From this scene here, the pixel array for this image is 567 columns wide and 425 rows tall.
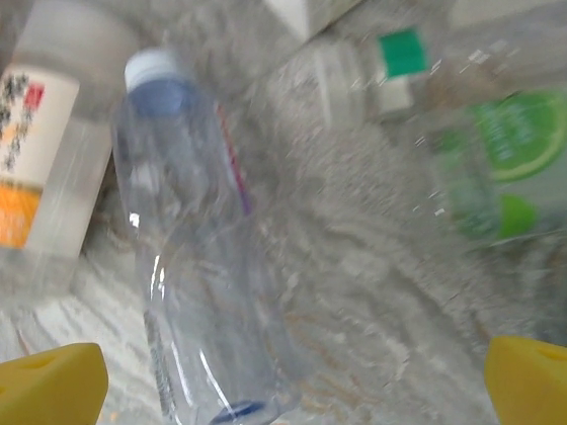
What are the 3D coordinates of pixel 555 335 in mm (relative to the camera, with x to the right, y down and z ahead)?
(125, 57, 178)

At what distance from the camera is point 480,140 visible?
0.149m

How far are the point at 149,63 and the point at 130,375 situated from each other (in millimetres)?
159

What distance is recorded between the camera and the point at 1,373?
76 millimetres

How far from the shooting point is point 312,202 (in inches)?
8.32

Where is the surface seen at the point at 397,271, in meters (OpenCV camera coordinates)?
(0.057, 0.029, 0.196)

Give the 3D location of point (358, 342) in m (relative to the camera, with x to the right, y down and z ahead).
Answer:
(0.036, 0.063, 0.190)

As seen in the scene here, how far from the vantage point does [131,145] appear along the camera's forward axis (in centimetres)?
19.3

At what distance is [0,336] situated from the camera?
0.718ft

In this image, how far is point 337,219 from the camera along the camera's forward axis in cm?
20.7

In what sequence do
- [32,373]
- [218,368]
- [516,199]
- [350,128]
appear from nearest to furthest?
[32,373], [516,199], [218,368], [350,128]

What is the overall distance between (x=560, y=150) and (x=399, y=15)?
0.439ft

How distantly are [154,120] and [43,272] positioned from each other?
0.091 m

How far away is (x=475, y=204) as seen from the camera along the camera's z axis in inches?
5.85

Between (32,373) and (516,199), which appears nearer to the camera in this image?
(32,373)

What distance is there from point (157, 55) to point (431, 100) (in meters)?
0.148

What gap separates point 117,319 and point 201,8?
19.7 cm

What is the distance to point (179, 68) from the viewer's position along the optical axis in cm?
20.6

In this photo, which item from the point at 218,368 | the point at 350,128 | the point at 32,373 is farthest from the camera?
the point at 350,128

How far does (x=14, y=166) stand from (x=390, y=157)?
0.595 feet

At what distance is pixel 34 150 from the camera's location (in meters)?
0.182

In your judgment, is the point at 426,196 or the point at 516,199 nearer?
the point at 516,199

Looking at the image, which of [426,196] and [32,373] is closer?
[32,373]
